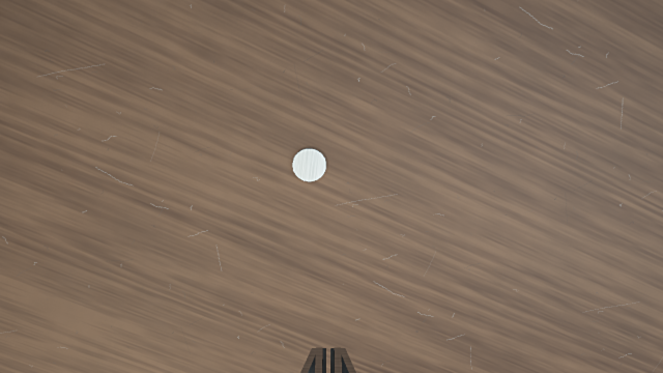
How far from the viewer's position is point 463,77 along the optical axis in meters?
0.327

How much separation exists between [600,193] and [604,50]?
4.13 inches

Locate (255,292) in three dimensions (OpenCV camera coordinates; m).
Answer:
(-0.060, 0.083, 0.366)

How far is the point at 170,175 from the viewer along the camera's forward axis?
0.339 m

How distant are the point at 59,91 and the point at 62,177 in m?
0.061

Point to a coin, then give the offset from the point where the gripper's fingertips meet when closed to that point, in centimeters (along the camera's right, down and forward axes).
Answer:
(309, 165), offset (-1.5, -5.5, 22.9)

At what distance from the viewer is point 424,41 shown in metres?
0.320

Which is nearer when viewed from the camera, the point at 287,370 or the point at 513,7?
the point at 513,7

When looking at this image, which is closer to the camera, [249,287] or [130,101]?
[130,101]

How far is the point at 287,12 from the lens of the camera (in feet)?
1.022

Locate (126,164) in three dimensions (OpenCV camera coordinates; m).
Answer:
(-0.147, -0.016, 0.335)

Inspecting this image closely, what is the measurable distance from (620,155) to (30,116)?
0.424 metres

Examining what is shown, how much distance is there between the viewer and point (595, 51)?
0.326 meters

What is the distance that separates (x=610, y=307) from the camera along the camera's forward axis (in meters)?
0.382

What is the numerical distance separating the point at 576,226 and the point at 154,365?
0.353m

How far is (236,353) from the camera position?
0.381m

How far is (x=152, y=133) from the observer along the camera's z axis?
1.082 ft
